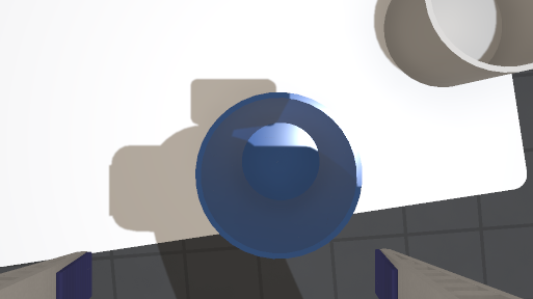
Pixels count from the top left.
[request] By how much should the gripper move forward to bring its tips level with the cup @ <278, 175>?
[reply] 13.8 cm
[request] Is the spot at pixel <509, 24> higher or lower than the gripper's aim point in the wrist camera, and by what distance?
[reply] 12.6 cm up
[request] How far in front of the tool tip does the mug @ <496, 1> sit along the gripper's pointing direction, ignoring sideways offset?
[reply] 13.1 cm
